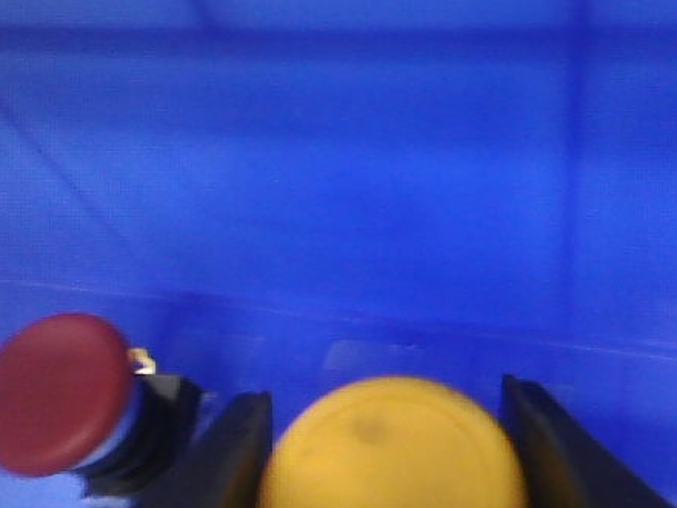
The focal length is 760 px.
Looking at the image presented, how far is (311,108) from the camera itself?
6.73 inches

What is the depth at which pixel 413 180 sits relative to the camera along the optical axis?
18.5 centimetres

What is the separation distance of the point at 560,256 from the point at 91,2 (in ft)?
0.42

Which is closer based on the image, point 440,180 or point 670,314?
point 440,180

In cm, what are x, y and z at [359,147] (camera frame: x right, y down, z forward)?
(0.5, -2.5, 17.9)

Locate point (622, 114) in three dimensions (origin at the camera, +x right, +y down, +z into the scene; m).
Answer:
(0.057, -0.028, 0.151)

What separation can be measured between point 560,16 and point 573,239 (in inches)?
2.81

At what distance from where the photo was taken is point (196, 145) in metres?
0.19

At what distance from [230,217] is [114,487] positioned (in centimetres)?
7.8

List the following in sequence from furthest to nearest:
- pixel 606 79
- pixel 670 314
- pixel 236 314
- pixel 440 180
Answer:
pixel 236 314 → pixel 670 314 → pixel 440 180 → pixel 606 79

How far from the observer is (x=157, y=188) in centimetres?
21.6

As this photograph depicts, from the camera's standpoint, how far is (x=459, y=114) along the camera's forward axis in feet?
0.53

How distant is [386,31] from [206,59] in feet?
0.14

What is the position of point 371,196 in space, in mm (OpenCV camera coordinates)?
(9, -15, 195)

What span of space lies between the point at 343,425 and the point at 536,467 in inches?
1.01

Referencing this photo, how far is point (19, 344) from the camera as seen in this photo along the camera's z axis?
0.19 meters

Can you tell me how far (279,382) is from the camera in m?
0.25

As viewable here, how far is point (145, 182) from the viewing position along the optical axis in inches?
8.48

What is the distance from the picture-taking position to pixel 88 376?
0.602ft

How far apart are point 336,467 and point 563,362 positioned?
15.4 cm

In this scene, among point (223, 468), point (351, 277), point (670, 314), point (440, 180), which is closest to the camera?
point (223, 468)

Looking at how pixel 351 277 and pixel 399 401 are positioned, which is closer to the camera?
pixel 399 401
